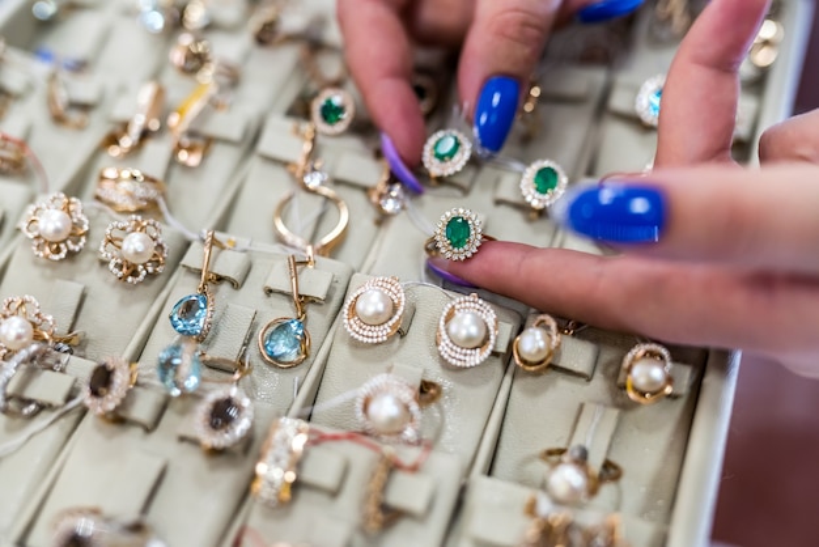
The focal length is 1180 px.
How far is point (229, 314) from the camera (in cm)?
27.8
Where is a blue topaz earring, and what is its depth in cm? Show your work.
Position in the image: (288, 329)
Edge pixels: (280, 367), (309, 253)
Span in the image = sqrt((309 - 280)^2 + (367 - 253)^2) = 118 px
Real span: about 2.7 cm
Depth = focal length * real span / span in the image = 1180 * 2.7 / 118 = 27.0 cm
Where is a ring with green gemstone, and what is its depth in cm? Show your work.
Position in the image: (457, 236)
Edge pixels: (427, 253), (480, 221)
Span in the image = sqrt((480 - 427)^2 + (253 - 221)^2) = 62 px
Real span: about 1.5 cm
Depth = focal length * real span / span in the image = 1180 * 1.5 / 62 = 28.5 cm
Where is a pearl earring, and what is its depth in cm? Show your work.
Position in the image: (394, 407)
Edge pixels: (356, 415), (440, 395)
Span in the image = sqrt((440 - 356)^2 + (415 - 395)^2) = 86 px
Real span: about 1.9 cm
Depth = focal length * real span / span in the image = 1180 * 1.9 / 86 = 26.1 cm
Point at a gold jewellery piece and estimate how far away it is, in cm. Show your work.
Position in the image: (198, 301)
Edge pixels: (187, 335), (215, 234)
Span in the image = sqrt((215 - 187)^2 + (335 - 234)^2) = 105 px
Real span: about 2.4 cm
Depth = focal length * real span / span in the image = 1180 * 2.4 / 105 = 27.0 cm
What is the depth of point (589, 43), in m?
0.332
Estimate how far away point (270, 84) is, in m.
0.332
